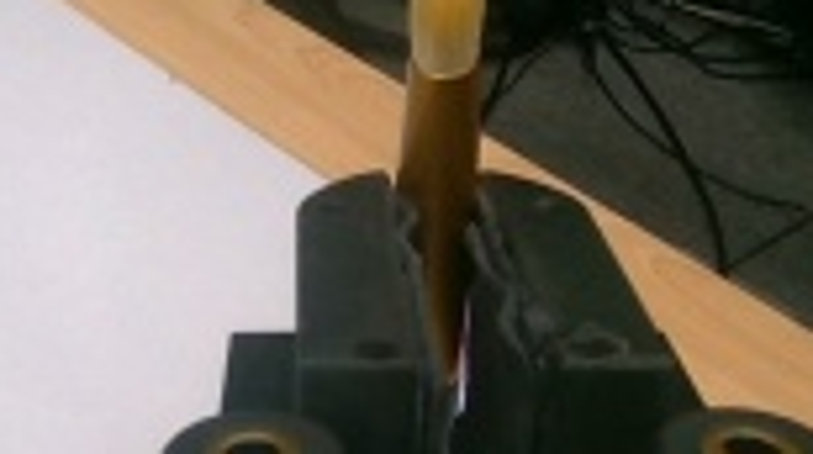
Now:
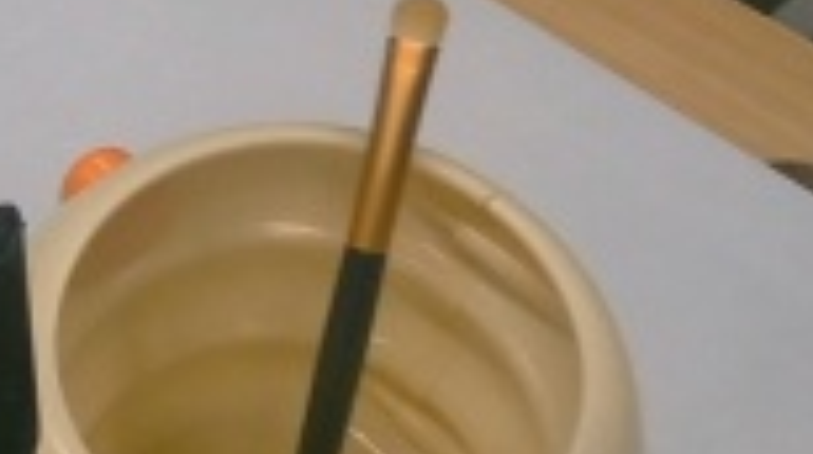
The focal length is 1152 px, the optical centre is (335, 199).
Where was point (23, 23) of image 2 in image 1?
[162, 382]
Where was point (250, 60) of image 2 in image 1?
hidden
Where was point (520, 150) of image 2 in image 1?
out of view
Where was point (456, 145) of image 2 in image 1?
out of view
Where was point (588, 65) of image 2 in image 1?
hidden
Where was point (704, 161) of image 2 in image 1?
out of view
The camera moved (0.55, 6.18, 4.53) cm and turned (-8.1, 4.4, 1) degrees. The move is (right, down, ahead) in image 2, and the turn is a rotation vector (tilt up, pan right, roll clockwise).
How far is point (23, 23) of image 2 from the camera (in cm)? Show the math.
Same point in image 1: (162, 382)
Lens distortion: small
Without the rotation = (162, 382) rotated by (8.1, -4.4, -1) degrees = (75, 223)
Disparity in y = 223 - 23 = 200 px
Pixels from centre = 223 - 199 = 24 px
Depth = (focal length * move down - pixels from centre * move ahead) / disparity = (1152 * 6.18 - 24 * 4.53) / 200 = (7119.36 - 108.72) / 200 = 7010.64 / 200 = 35.1 cm
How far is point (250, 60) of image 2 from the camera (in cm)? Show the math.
Same point in image 1: hidden, so can't triangulate
Depth by eye ~ 35.2 cm
